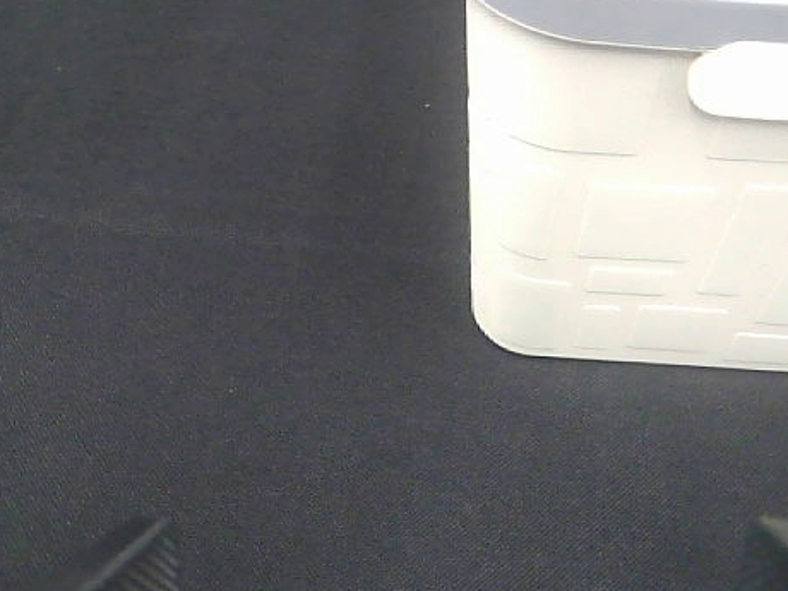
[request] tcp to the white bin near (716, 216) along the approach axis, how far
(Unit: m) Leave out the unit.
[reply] 0.225
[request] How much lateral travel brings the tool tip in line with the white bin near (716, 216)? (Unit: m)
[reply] right: 0.104
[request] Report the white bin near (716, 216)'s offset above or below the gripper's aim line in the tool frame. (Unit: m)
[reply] up: 0.005
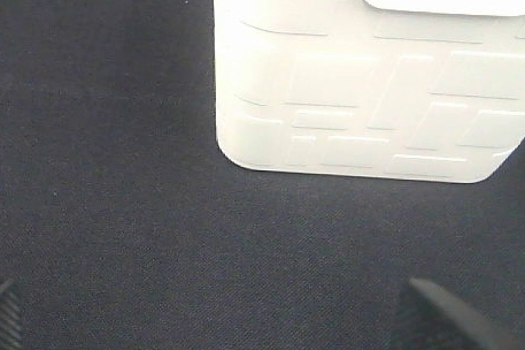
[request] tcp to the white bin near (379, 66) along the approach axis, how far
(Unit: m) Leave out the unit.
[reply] 0.220
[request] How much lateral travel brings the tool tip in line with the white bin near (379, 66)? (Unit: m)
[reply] right: 0.101
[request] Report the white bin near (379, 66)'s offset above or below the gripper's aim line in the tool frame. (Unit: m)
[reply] up: 0.012
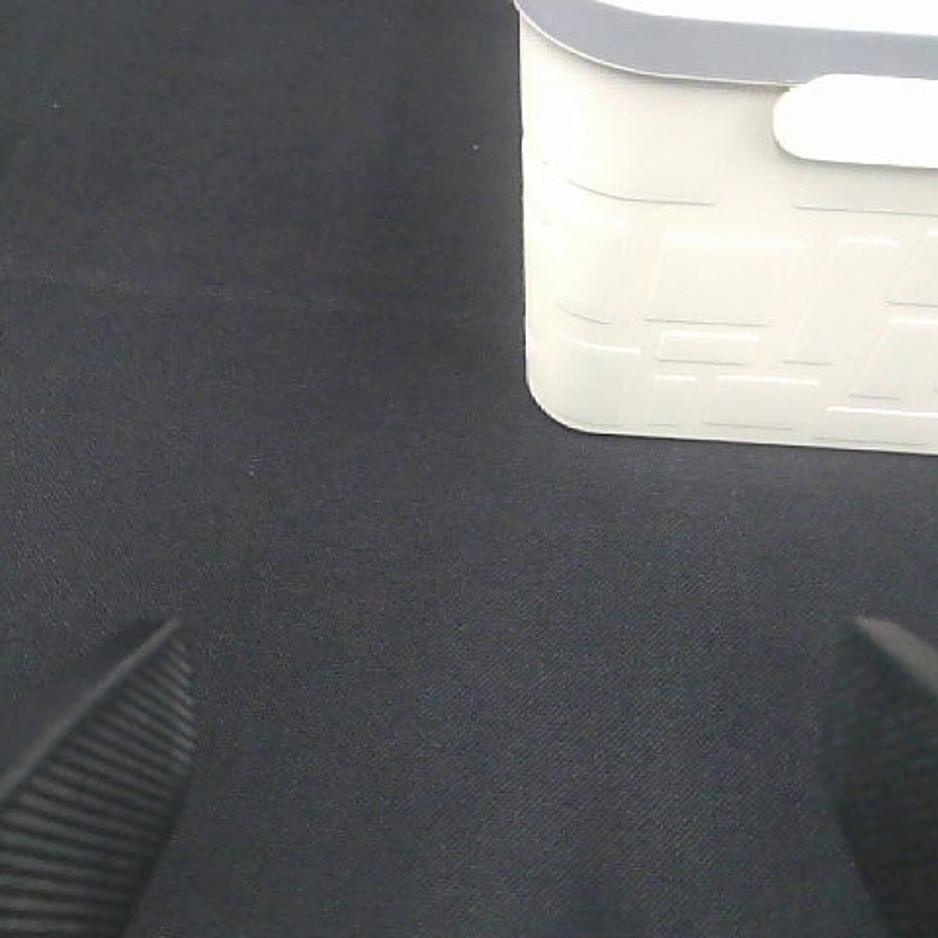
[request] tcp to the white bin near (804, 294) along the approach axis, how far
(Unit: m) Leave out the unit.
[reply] 0.231
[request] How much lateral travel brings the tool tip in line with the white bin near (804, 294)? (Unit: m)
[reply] right: 0.106
